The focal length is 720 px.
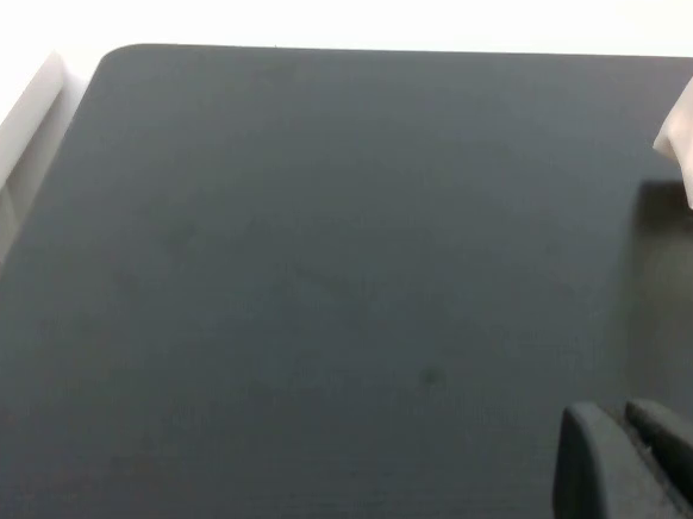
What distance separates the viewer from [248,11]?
0.560m

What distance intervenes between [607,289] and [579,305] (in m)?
0.021

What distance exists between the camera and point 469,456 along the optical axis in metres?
0.281

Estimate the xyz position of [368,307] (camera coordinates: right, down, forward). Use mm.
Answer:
(11, 23, 343)

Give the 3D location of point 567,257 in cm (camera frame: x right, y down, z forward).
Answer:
(11.5, -0.1, 37.9)

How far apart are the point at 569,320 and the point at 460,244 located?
0.234 feet

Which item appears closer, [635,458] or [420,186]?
[635,458]

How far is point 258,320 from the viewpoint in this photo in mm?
333

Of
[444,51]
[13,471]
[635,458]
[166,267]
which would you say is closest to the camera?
[635,458]

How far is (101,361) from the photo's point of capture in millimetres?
309

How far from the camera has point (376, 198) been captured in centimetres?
41.4

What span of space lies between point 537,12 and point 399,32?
112mm

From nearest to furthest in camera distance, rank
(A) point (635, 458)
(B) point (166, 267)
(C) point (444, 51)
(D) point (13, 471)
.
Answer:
(A) point (635, 458), (D) point (13, 471), (B) point (166, 267), (C) point (444, 51)

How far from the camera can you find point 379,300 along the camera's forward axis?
0.347m

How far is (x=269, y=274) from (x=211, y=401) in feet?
0.271

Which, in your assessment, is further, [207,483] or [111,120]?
[111,120]

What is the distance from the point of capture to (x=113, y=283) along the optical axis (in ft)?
1.138

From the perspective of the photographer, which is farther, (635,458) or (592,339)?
(592,339)

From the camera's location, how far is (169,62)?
0.538 metres

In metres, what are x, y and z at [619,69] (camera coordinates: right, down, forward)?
(0.212, -0.147, 0.568)

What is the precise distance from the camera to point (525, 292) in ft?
1.170

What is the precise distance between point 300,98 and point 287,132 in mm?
50

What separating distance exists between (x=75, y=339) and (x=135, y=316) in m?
0.028
